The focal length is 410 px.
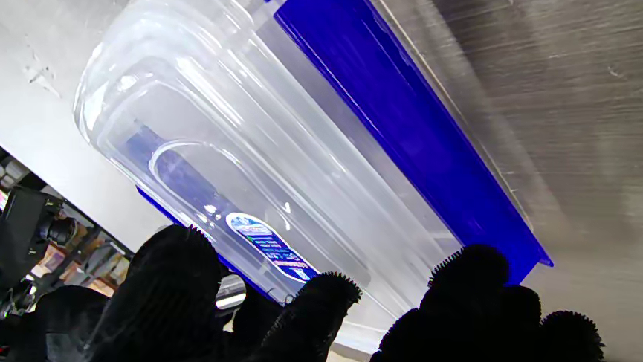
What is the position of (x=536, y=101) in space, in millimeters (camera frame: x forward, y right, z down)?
(148, 78, -29)

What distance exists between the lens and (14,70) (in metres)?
0.408

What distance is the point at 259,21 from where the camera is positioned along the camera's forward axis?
11.9cm

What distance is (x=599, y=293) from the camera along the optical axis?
0.216 metres

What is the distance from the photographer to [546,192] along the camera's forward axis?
0.180 meters

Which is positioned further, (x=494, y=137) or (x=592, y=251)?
(x=592, y=251)

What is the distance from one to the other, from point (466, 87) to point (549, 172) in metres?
0.052

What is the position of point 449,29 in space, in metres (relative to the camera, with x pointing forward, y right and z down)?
(0.143, 0.045, -0.054)

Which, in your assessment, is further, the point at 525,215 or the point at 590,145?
the point at 525,215

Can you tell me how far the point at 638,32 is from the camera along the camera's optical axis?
0.114m

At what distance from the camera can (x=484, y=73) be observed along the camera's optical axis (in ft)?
0.491

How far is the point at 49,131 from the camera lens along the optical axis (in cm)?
51.4

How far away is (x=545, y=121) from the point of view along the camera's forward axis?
6.02 inches

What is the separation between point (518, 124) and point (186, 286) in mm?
136

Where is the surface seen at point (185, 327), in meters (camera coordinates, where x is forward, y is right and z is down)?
(0.085, -0.028, 0.031)

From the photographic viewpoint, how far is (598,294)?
217mm

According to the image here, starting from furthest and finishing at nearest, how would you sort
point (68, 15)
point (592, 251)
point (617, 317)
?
point (68, 15) → point (617, 317) → point (592, 251)

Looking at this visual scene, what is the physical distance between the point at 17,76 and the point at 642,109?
0.521 meters

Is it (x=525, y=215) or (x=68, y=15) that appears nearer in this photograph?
(x=525, y=215)

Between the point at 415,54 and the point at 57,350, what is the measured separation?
21.2 centimetres

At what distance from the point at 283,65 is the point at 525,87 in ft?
0.290

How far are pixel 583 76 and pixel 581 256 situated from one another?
0.352 ft

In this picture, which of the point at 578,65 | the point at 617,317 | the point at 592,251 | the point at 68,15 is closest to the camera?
the point at 578,65
